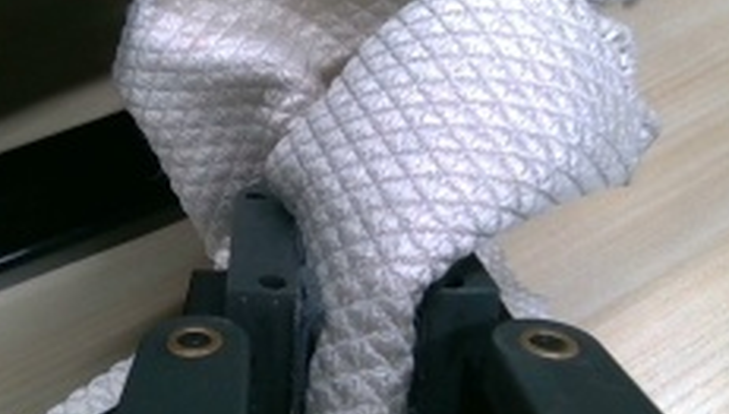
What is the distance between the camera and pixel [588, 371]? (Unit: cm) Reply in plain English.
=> The z-distance from the camera to pixel [588, 371] is 7.1 centimeters.
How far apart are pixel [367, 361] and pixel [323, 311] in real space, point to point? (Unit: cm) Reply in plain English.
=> The straight-line distance between pixel [367, 361] and pixel [323, 311] is 0.8 centimeters.
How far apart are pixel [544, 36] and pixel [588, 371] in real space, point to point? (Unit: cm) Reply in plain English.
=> The segment joining pixel [544, 36] and pixel [588, 371] has a length of 4.3 centimeters.
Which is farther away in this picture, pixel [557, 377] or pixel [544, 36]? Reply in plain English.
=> Comparing how far pixel [557, 377] and pixel [544, 36] are from the camera, the farther is pixel [544, 36].
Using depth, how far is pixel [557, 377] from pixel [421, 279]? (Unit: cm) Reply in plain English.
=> The distance from pixel [557, 377] to pixel [421, 279] is 2.0 centimeters.
